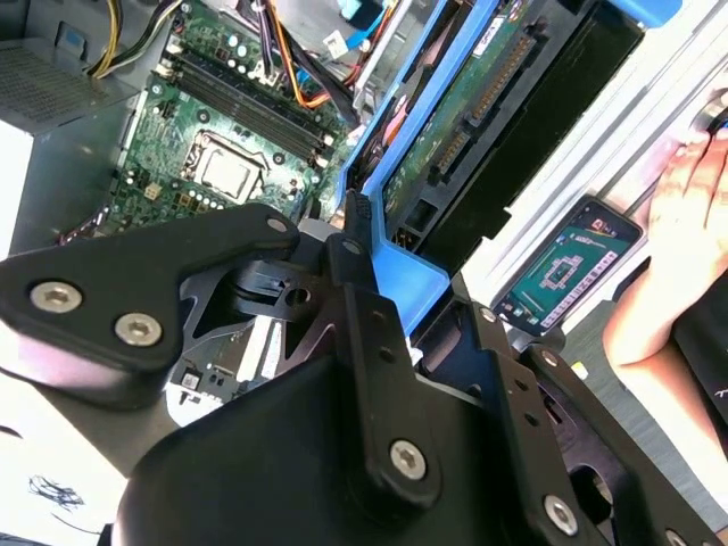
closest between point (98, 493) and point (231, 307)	point (98, 493)
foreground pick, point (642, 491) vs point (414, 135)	point (642, 491)
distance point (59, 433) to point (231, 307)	4.7 cm
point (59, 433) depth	6.1 cm
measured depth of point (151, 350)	6.4 cm
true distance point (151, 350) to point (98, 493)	2.0 cm
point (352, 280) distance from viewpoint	10.2 cm
